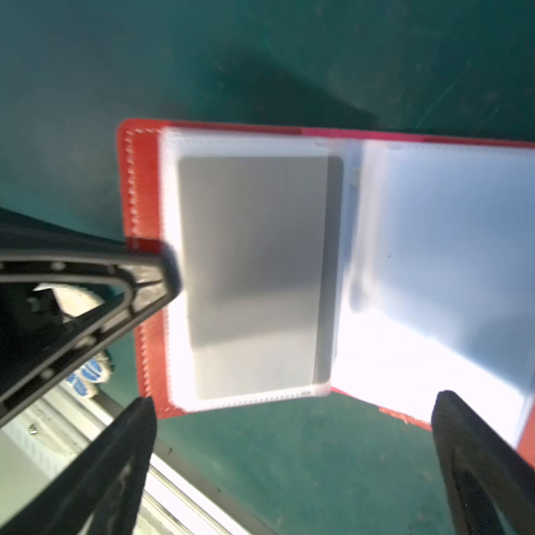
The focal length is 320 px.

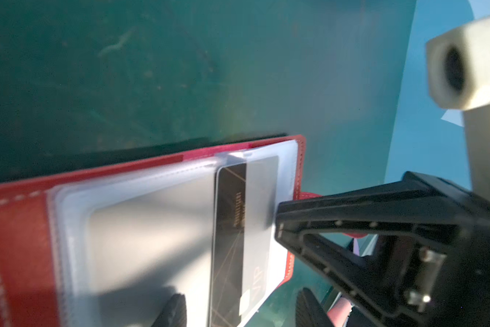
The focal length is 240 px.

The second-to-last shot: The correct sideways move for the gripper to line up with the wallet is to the right.
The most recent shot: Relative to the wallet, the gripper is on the right.
